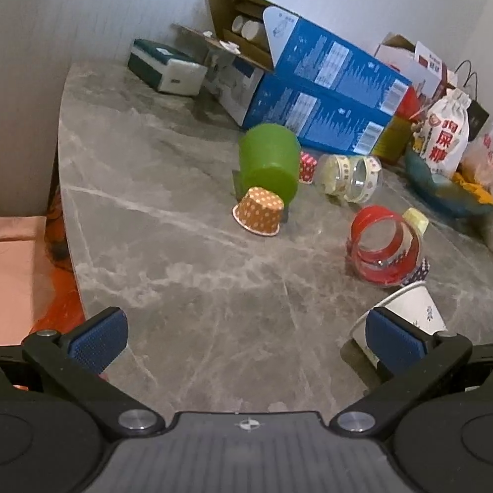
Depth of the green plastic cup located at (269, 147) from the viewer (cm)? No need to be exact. 37 cm
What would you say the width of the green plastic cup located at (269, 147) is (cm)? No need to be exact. 6 cm
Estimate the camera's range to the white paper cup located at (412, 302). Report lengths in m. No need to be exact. 0.23 m
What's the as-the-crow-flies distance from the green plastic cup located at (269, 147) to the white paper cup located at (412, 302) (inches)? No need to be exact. 8 in
